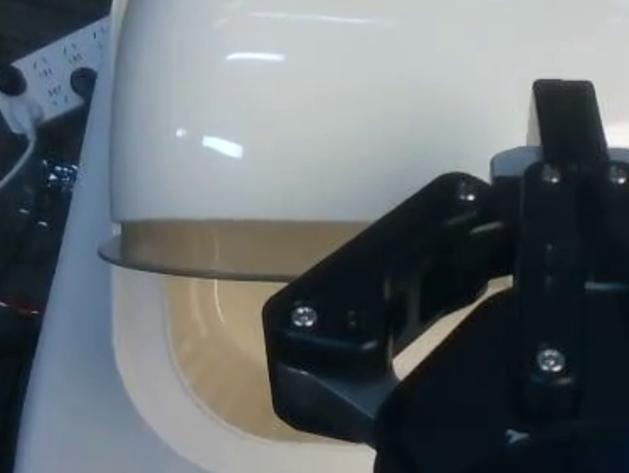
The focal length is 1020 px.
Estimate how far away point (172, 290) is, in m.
0.441
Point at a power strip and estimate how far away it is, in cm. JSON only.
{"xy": [47, 69], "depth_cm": 132.1}
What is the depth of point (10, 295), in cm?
138.2
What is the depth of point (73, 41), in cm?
132.0
